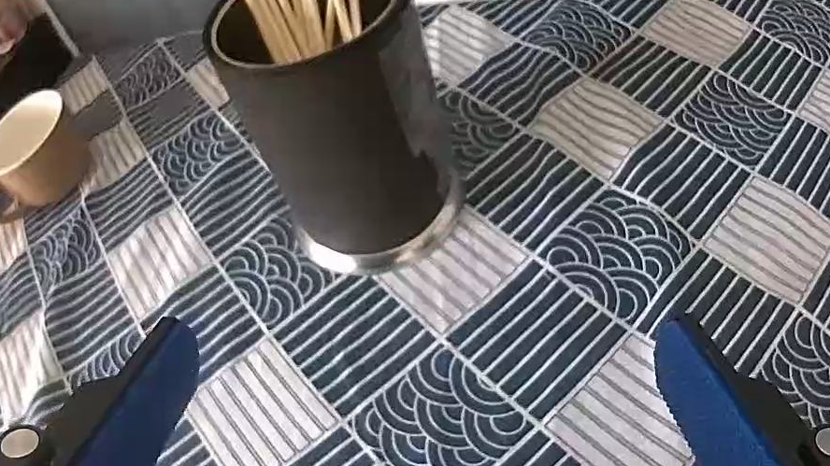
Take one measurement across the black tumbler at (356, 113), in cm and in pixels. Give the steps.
Actual size ~ 9.5 cm
Edges: (257, 148), (434, 86)
Size in the image = sqrt((434 - 257)**2 + (148 - 86)**2) = 188 px
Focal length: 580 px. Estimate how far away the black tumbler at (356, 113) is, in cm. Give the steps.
Depth = focal length * actual size / size in the image = 580 * 9.5 / 188 = 29.3 cm
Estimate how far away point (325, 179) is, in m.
0.29
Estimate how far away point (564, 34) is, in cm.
45.3
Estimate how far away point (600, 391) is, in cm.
27.4
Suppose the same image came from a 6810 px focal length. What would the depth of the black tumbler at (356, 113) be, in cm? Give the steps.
Depth = focal length * actual size / size in the image = 6810 * 9.5 / 188 = 344.1 cm
